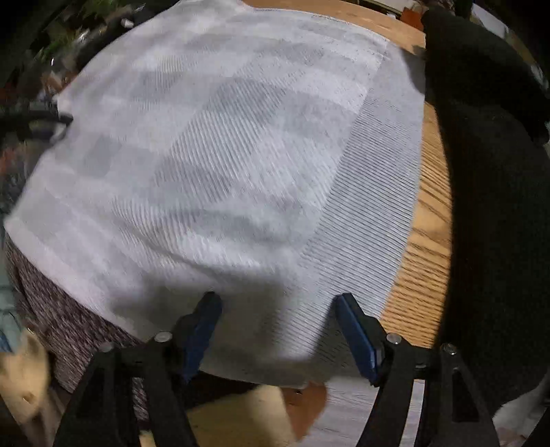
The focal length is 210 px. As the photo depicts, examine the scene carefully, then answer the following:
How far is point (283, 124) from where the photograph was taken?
0.404ft

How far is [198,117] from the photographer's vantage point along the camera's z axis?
0.125 metres

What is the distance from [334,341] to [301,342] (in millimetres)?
18

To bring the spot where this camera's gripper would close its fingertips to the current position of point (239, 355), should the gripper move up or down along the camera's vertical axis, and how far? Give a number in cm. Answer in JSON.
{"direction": "down", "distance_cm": 2.9}

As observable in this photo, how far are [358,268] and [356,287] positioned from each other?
0.011m

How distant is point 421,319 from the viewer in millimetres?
116

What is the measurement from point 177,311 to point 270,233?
72mm

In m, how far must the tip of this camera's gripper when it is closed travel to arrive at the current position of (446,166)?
0.180

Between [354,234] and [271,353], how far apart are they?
8.3cm

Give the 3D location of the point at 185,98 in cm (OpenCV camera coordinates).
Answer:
(-7.5, -11.3, 12.9)

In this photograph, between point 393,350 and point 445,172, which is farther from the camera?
point 445,172

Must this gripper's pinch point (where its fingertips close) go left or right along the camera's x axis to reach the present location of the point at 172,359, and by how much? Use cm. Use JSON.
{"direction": "left", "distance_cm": 4.0}

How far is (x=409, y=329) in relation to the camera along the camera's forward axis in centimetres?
11.5

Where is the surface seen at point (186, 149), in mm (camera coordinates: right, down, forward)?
(-60, -59, 120)

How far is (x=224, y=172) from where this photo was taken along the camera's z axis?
0.380ft

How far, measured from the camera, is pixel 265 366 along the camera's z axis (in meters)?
0.104

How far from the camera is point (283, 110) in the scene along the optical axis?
4.92 inches

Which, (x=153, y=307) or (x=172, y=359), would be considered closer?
(x=172, y=359)

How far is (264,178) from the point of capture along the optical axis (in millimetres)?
116

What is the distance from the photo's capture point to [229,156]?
4.64 inches

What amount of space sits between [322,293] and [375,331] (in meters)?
0.040

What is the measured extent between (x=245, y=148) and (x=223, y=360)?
0.127m

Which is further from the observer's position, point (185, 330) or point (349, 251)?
point (349, 251)

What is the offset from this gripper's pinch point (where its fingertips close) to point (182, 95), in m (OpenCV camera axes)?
(-0.080, -0.155, 0.001)

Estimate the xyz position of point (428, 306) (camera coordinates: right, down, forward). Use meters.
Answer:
(0.108, 0.049, 0.117)
